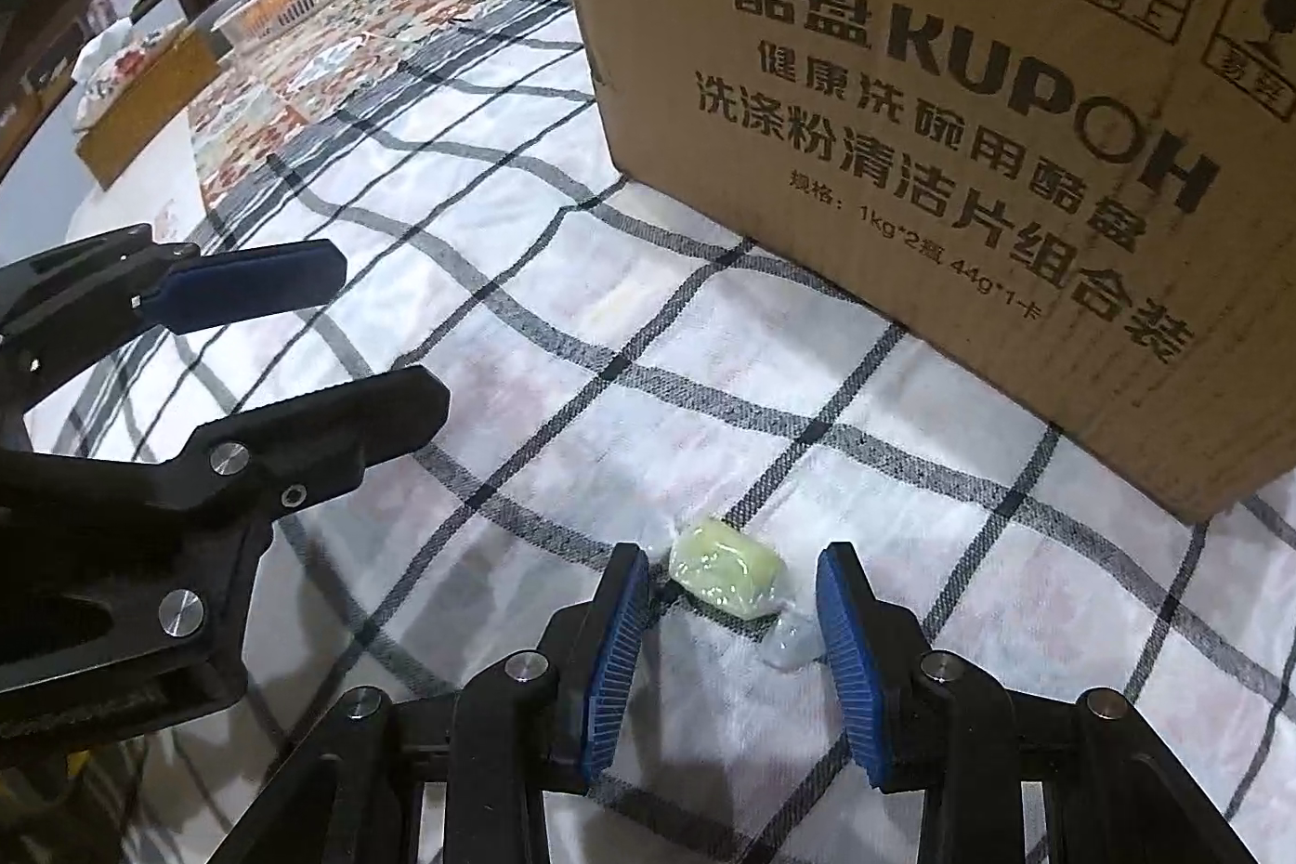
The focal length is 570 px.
Assuming the pale green candy at (715,562) stays put, should the checked cloth at (638,370) be carried down or up in the picture to reach it?

down

width of the pale green candy at (715,562) less than 0.038 metres?

yes

Direction in the image for moving the cardboard box at (1040,55) to the checked cloth at (638,370)? Answer up or down.

down

compared to the pale green candy at (715,562), is the cardboard box at (1040,55) closer to or farther from the camera?

closer

Which side of the image would the cardboard box at (1040,55) move toward on its way to the pale green candy at (715,562), the left or the right?

left

Pretend the robot grabs the checked cloth at (638,370) and brings it to the cardboard box at (1040,55). Does the gripper carry it left or right in the frame?

right

Measured from the camera, is the checked cloth at (638,370) closer or farther than the cardboard box at (1040,55)?

farther

